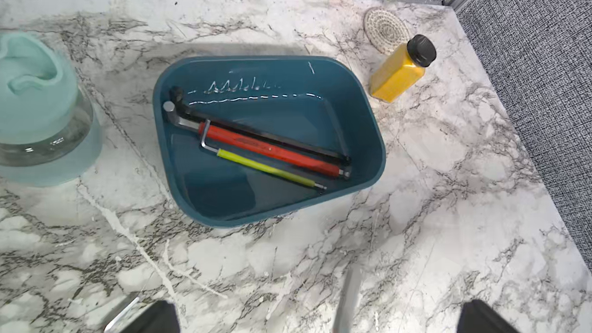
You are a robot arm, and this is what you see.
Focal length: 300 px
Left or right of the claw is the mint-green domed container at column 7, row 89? My answer: left.
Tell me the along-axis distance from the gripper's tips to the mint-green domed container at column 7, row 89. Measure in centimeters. It's 11.4 centimeters.
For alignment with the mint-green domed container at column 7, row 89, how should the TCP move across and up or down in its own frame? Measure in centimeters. The gripper should go 18.6 centimeters left and 3.5 centimeters up.
